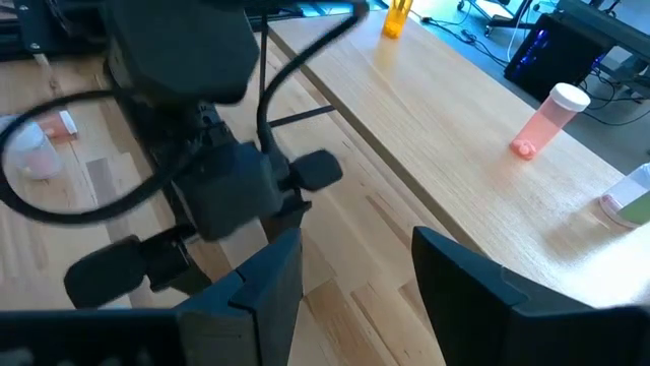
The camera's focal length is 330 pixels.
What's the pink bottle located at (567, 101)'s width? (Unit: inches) Approximately 1 inch.
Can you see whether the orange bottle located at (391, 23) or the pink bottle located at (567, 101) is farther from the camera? The orange bottle.
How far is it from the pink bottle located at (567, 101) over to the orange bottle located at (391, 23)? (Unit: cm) Approximately 21 centimeters.
